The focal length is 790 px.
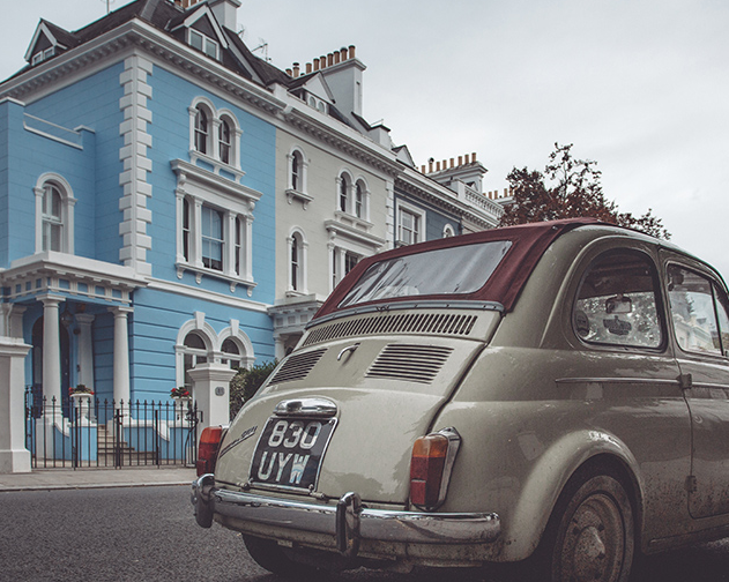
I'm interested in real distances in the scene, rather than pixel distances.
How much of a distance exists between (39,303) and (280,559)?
17488 mm

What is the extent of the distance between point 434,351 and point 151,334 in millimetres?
18430

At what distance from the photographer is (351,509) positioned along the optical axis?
309cm

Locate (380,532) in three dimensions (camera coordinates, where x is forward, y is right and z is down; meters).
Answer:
(3.01, 0.06, 0.93)

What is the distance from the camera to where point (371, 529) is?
119 inches

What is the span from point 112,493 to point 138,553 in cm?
534

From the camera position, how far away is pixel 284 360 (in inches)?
175

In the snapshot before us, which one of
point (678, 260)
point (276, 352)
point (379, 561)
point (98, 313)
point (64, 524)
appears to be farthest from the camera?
point (276, 352)

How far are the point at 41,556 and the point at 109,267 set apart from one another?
50.1ft

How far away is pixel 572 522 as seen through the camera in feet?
10.7

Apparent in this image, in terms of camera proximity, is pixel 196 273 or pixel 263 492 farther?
pixel 196 273

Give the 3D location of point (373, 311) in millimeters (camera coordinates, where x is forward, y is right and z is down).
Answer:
(4206, 49, 108)

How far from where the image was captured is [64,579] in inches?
172

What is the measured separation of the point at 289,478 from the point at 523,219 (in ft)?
81.5

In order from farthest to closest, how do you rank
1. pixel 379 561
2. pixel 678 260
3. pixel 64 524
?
1. pixel 64 524
2. pixel 678 260
3. pixel 379 561

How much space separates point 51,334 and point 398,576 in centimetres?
1573

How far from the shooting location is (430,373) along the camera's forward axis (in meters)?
3.41

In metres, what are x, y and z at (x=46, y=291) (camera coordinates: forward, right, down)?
(18.29, -7.31, 0.02)

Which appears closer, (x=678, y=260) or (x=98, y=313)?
(x=678, y=260)

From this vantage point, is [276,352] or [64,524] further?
[276,352]

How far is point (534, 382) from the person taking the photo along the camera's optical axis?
3409 mm

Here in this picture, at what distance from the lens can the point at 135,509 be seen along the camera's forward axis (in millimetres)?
7782

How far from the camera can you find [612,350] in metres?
3.89
